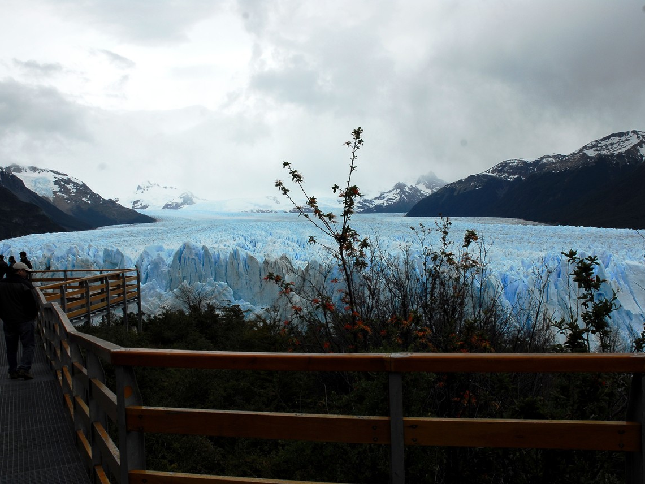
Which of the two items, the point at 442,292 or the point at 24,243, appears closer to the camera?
the point at 442,292

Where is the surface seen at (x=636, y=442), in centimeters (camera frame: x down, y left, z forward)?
(72, -113, 184)

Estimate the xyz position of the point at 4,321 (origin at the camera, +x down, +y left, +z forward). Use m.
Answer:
(0.97, 3.87, 6.23)

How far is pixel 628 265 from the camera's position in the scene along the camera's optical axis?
15810mm

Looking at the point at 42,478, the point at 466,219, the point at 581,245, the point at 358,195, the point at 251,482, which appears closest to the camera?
the point at 251,482

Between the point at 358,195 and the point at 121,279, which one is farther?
the point at 121,279

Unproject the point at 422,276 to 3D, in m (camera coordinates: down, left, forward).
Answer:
(0.51, -1.48, 7.54)

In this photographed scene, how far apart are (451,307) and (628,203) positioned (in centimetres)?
5693

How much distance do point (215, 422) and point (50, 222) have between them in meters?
71.3

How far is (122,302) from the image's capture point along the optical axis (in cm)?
1483

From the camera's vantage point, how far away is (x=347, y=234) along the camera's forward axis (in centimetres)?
637

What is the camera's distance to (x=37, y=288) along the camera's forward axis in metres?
8.26

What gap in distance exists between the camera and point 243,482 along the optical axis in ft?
7.05

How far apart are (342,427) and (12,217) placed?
70.0 meters

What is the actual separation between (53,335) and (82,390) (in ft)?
7.66

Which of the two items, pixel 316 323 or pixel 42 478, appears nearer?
pixel 42 478

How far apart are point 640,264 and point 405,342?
1338 centimetres

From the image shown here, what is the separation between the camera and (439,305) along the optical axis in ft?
21.6

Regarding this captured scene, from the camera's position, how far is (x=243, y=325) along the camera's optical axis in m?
13.1

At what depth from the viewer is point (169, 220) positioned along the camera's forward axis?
50667 millimetres

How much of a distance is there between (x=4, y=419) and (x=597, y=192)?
73.0m

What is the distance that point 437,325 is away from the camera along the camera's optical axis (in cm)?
676

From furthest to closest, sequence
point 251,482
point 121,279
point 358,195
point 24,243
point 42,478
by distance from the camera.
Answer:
1. point 24,243
2. point 121,279
3. point 358,195
4. point 42,478
5. point 251,482
